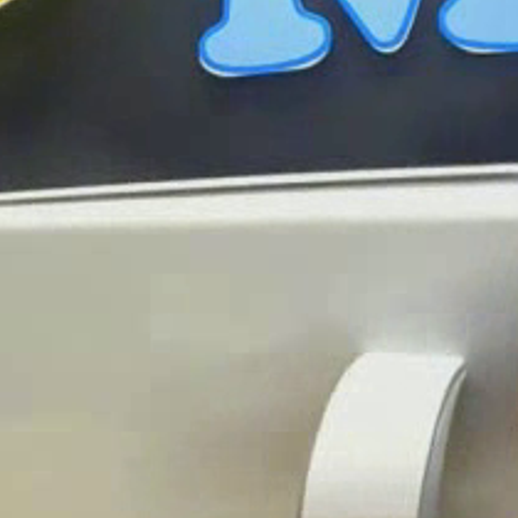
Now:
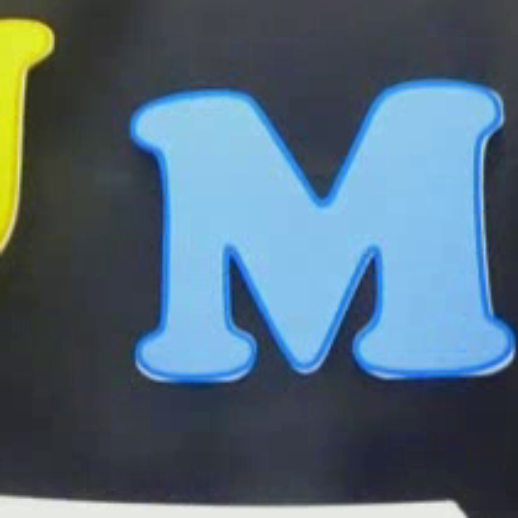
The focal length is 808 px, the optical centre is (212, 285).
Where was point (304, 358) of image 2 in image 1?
[385, 36]
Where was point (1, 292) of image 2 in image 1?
[57, 15]
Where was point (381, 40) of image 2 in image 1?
out of view
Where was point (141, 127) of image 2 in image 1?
out of view
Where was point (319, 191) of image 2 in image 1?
out of view
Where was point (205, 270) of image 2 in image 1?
out of view
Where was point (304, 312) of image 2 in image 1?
out of view
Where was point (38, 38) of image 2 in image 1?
out of view
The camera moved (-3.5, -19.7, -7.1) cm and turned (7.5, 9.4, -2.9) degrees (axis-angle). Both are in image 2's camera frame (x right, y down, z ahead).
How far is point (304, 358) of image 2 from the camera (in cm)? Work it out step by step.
In image 1: (385, 36)
Lens distortion: too large to triangulate
Depth by eye ~ 68.3 cm
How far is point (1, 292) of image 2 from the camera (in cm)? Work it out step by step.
In image 1: (57, 15)
Lens distortion: too large to triangulate
Depth by eye ~ 71.3 cm
